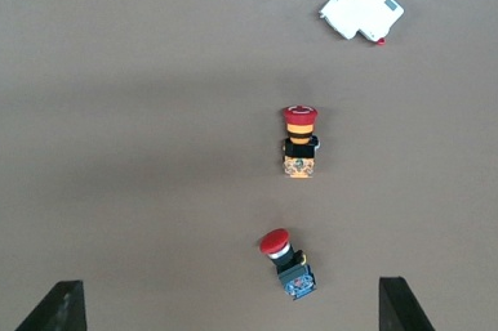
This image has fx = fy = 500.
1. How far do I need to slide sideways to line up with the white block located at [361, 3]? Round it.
12 centimetres to the right.
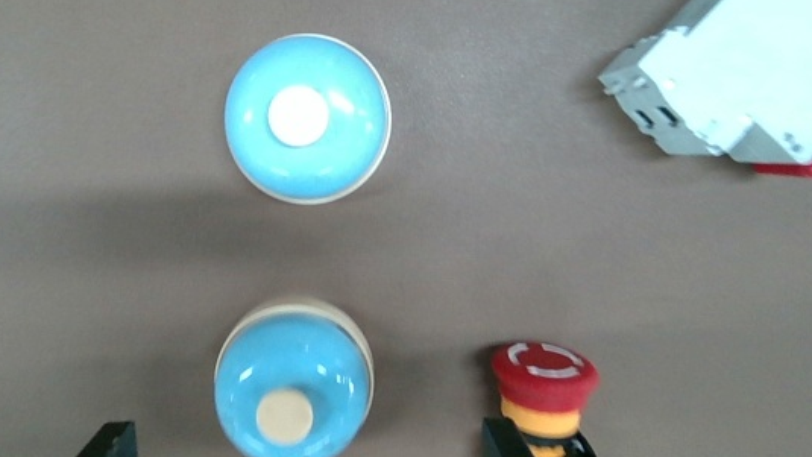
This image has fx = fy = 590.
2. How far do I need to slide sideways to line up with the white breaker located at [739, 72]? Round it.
14 centimetres to the right.
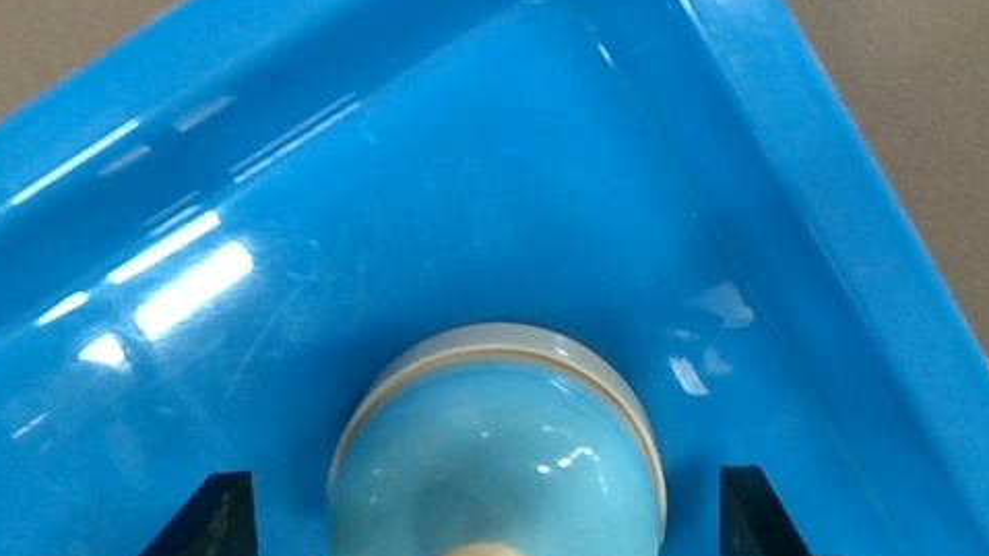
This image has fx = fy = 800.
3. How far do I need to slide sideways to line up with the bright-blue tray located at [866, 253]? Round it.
6 centimetres to the right.
